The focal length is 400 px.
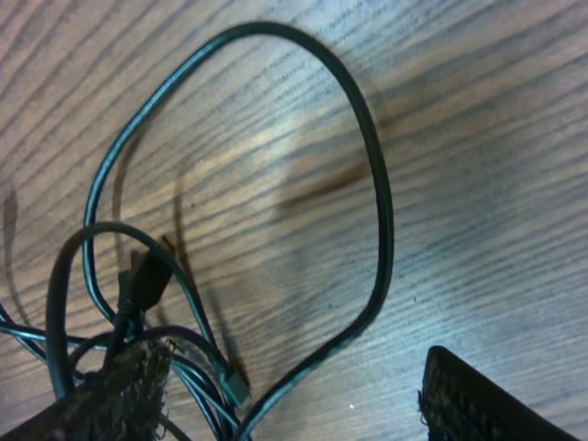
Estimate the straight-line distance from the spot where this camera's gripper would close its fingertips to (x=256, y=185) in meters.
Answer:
0.09

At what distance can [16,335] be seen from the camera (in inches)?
9.00

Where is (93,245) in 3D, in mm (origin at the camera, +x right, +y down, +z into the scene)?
(-101, 13, 201)

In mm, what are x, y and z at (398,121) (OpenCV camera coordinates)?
(39, -37, 147)

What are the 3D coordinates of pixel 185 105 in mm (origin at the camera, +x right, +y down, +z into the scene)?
(-45, -47, 164)

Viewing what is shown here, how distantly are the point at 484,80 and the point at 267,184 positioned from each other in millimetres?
90

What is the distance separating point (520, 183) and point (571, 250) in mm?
34

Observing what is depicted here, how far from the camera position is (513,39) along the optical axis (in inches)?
5.11

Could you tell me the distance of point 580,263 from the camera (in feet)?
0.50

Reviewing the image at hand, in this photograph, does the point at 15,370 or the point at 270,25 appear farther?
the point at 15,370

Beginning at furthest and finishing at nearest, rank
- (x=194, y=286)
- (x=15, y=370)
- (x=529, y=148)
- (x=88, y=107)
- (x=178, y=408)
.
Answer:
1. (x=15, y=370)
2. (x=178, y=408)
3. (x=194, y=286)
4. (x=88, y=107)
5. (x=529, y=148)

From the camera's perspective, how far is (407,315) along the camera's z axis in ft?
0.58

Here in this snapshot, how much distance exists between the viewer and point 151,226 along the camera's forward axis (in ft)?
0.62

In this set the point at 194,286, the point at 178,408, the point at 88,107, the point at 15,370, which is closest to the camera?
the point at 88,107

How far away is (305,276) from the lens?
181mm

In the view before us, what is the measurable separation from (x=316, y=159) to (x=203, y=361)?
4.93 inches

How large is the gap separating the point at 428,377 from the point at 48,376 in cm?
25.0

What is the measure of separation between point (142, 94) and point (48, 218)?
88 mm

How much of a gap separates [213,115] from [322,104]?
0.04 meters

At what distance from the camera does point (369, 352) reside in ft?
0.62

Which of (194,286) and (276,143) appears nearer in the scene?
(276,143)

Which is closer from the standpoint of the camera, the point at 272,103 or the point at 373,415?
the point at 272,103

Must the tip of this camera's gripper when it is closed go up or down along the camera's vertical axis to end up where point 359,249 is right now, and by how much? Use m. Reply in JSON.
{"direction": "up", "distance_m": 0.022}

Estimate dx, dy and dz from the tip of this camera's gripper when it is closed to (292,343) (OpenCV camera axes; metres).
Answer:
(-0.002, 0.026, 0.101)

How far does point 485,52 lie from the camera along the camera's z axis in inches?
5.23

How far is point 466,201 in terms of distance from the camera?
0.15 meters

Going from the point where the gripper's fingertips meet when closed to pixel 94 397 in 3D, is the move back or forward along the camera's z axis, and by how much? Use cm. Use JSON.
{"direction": "back", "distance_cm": 2.9}
